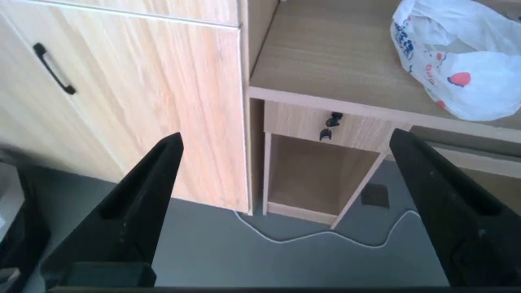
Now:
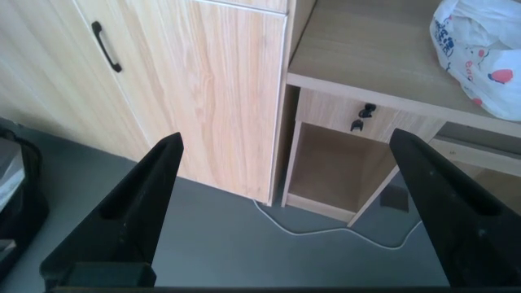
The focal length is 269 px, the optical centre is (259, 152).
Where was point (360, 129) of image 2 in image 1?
[329, 137]
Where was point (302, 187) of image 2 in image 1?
[281, 195]
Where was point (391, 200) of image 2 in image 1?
[371, 198]
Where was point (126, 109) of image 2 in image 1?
[88, 131]
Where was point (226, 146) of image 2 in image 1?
[198, 162]
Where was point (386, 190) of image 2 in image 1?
[364, 190]
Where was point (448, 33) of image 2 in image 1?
[408, 36]
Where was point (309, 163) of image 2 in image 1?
[288, 168]
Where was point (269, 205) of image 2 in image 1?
[251, 214]
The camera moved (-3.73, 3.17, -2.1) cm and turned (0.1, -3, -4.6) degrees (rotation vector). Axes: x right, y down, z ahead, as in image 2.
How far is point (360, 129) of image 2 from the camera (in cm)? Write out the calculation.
Same point in image 1: (329, 137)
Lens distortion: small
With the camera's turn undone = (329, 137) rotated by (-0.1, 3, 4.6) degrees = (345, 144)
Parallax in x = 345 - 360 = -15 px
Pixels from centre = 345 - 259 = 86 px
Depth = (focal length * move right - pixels from centre * move ahead) / parallax = (269 * (-3.73) - 86 * (-2.1)) / (-15) = (-1003.37 - (-180.6)) / (-15) = -822.77 / (-15) = 54.9 cm
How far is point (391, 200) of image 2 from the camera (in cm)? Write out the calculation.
Same point in image 1: (371, 198)
Lens distortion: small
With the camera's turn undone = (371, 198) rotated by (-0.1, 3, 4.6) degrees = (384, 209)
Parallax in y = 209 - 200 = 9 px, too small to triangulate
Depth by eye ~ 107.6 cm
